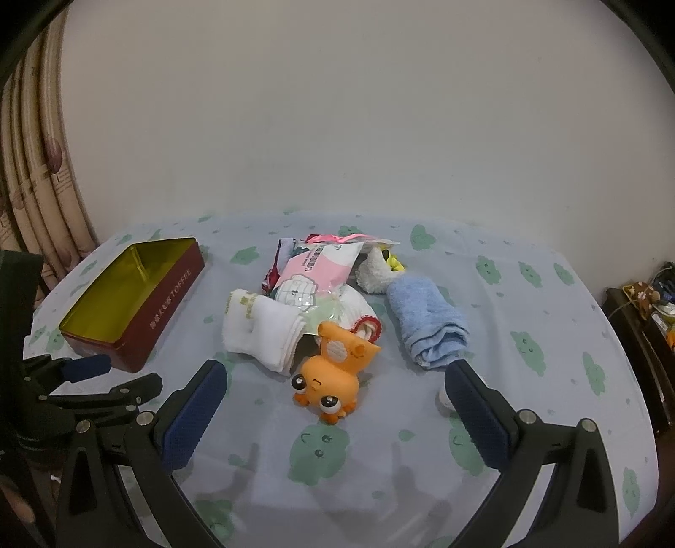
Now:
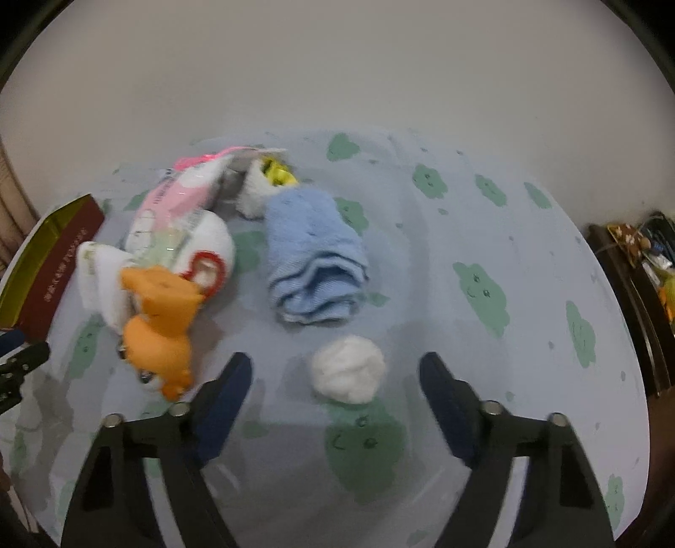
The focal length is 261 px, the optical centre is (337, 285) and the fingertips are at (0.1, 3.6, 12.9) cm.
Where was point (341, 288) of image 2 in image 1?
[456, 345]
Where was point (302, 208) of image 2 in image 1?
[420, 292]
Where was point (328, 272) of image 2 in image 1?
[448, 336]
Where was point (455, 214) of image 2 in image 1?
[508, 296]
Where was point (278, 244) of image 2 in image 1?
[411, 316]
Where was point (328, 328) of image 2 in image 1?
[442, 372]
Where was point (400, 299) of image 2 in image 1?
[482, 354]
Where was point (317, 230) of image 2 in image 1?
[434, 308]
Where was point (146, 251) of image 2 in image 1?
[309, 309]
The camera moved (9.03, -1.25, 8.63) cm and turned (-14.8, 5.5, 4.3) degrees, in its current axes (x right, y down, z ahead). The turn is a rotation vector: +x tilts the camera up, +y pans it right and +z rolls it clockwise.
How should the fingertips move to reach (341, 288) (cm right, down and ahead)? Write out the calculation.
Match in image 1: (456, 345)
Lens distortion: too large to triangulate
Estimated depth ≈ 15.4 cm
Right of the camera = (x - centre x) · depth / focal length = (341 - 337) · 15.4 / 261 = 0.2 cm
Down from the camera = (y - centre y) · depth / focal length = (288 - 285) · 15.4 / 261 = 0.2 cm
From the fingertips = (right, down, depth) - fingertips = (0.2, 0.2, 15.4) - (0.1, 3.6, 12.9) = (0.1, -3.4, 2.5) cm
Between the fingers? no
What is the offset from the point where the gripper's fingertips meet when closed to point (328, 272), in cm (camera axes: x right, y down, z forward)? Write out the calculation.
Match in image 1: (448, 336)
Lens distortion: too large to triangulate
Estimated depth ≈ 15.4 cm
Right of the camera = (x - centre x) · depth / focal length = (328 - 337) · 15.4 / 261 = -0.5 cm
Down from the camera = (y - centre y) · depth / focal length = (272 - 285) · 15.4 / 261 = -0.8 cm
From the fingertips = (right, down, depth) - fingertips = (-0.5, -0.8, 15.4) - (0.1, 3.6, 12.9) = (-0.6, -4.4, 2.5) cm
Between the fingers? no
